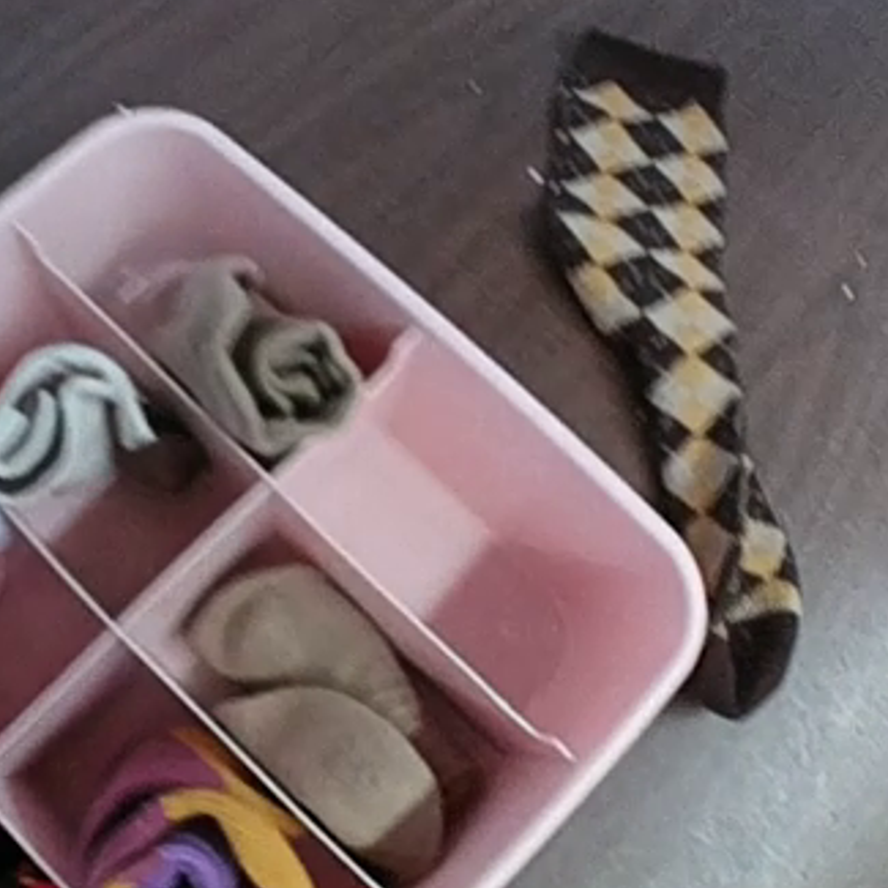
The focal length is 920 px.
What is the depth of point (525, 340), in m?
0.345
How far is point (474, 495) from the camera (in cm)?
30.9
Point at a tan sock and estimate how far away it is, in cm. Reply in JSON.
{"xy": [329, 750], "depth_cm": 25.7}
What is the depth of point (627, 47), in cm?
36.6
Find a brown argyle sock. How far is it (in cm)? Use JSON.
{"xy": [637, 143], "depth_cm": 36.4}
